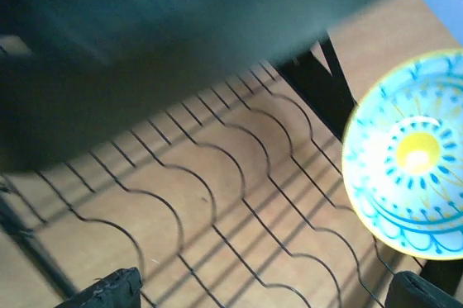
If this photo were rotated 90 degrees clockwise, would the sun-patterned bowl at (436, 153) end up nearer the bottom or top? bottom
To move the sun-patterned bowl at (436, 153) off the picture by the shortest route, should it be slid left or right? right
